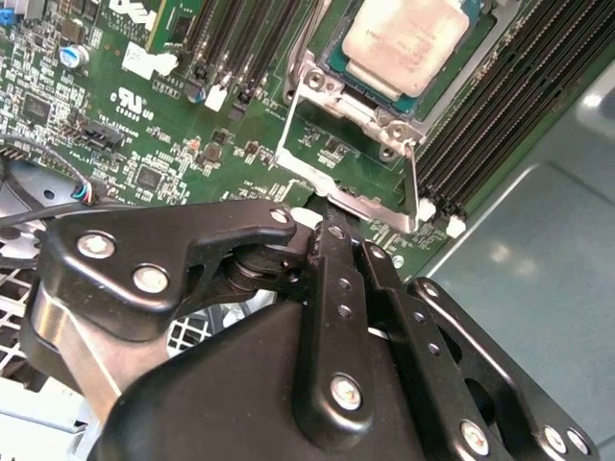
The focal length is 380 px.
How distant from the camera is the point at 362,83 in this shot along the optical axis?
0.560ft

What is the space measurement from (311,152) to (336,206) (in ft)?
0.17

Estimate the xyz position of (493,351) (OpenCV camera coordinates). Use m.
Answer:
(0.051, 0.033, 0.102)

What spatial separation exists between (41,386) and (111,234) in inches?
5.96

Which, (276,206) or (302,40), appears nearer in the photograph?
(276,206)

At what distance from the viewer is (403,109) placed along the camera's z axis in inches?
6.96

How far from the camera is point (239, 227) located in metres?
0.10

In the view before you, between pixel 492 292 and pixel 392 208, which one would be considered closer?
pixel 492 292

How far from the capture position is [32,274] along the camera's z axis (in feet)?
0.71

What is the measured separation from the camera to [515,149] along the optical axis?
0.19 meters

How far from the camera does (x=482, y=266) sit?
19.3 centimetres

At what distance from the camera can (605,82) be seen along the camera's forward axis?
175 mm

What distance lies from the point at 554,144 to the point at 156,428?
20.6 centimetres

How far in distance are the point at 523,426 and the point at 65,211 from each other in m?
0.21

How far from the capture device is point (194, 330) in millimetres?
234

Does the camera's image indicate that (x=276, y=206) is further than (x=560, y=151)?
No

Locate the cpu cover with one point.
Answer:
(304, 171)

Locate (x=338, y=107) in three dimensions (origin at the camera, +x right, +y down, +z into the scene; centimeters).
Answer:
(1.5, -5.6, 17.5)
